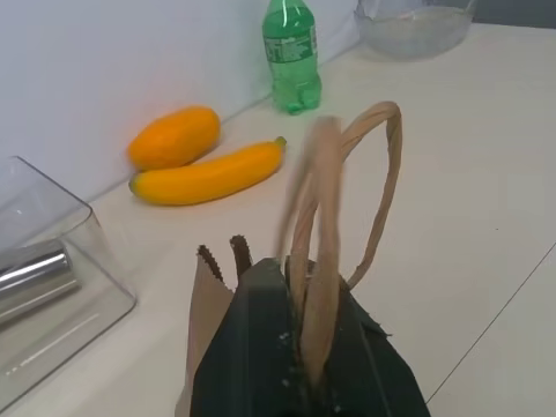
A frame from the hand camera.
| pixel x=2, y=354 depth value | 0.316 metres |
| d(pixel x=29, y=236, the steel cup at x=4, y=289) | 0.124 metres |
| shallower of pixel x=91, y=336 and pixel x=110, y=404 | Pixel x=110, y=404 |
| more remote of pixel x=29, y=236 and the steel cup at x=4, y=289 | Pixel x=29, y=236 |
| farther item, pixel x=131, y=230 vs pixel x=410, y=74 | Pixel x=410, y=74 |
